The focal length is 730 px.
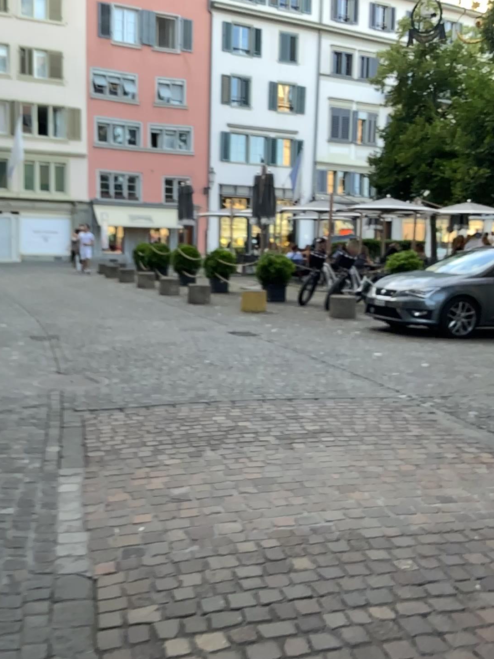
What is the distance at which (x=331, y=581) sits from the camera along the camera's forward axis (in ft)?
9.07

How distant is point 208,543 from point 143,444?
5.34 ft

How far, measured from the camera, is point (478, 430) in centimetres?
498

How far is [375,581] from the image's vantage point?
2765 millimetres

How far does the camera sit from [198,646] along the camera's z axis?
2.35m

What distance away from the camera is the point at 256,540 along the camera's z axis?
314cm

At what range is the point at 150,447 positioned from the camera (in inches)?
180

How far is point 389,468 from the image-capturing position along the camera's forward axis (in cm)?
414

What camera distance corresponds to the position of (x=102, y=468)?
416 centimetres

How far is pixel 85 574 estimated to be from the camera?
2.86m

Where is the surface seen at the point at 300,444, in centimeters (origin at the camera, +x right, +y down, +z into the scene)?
(34, 73, 464)

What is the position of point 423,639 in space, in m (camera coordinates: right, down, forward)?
(0.57, 0.99, 2.37)

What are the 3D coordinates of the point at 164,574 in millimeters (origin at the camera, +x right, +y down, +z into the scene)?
(-320, 946, 2845)
